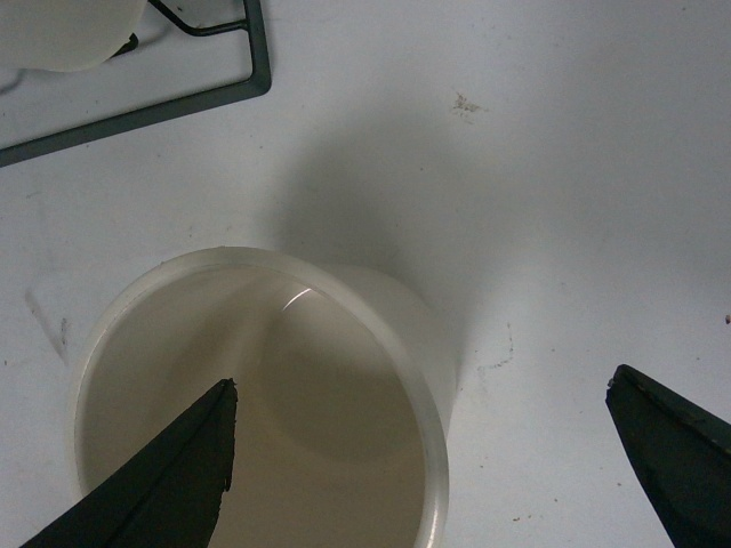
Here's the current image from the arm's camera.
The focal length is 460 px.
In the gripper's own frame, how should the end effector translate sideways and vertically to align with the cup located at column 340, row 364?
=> It's 19 mm to the left and 57 mm down.
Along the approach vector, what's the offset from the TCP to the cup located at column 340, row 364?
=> 71 mm.
